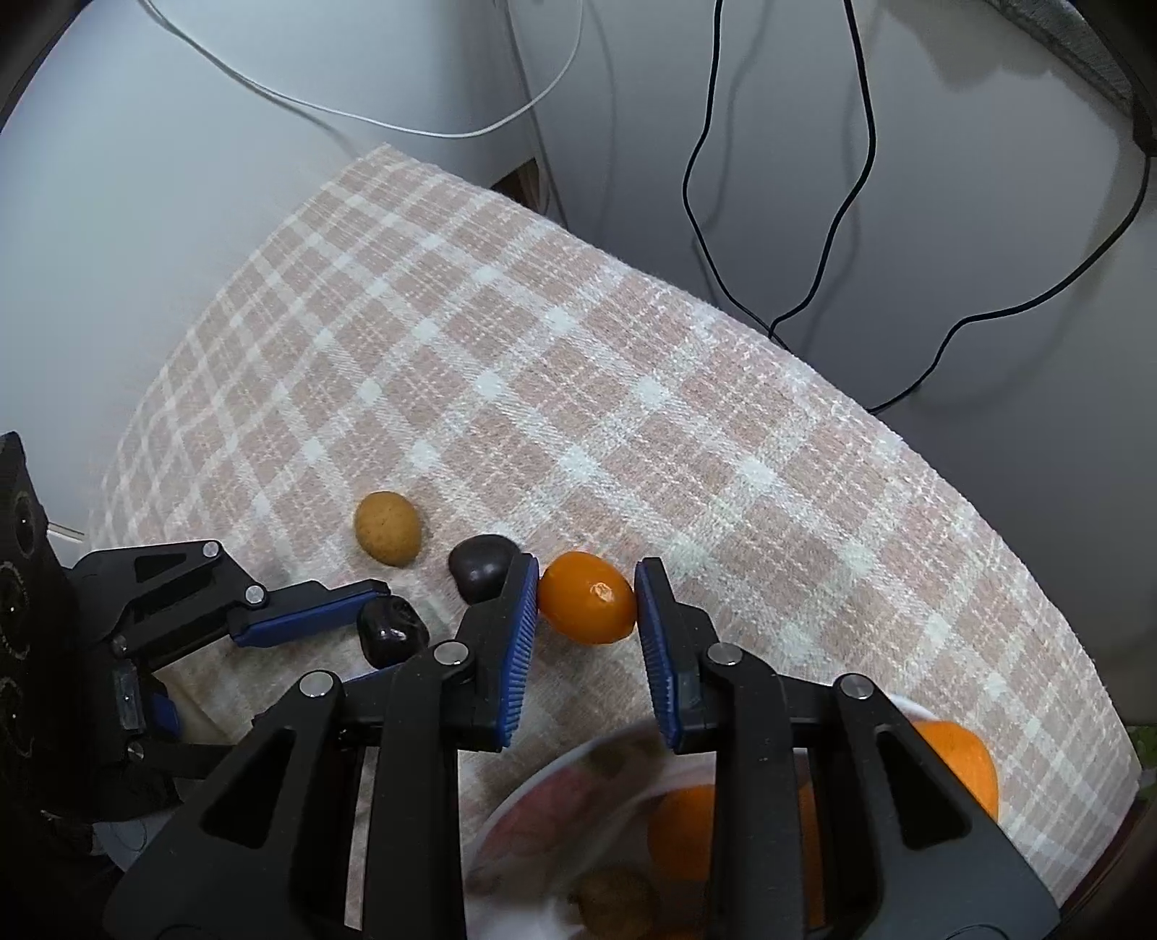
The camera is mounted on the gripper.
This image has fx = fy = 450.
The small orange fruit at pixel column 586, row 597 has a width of 3.0 cm.
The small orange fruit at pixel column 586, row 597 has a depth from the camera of 11.6 cm.
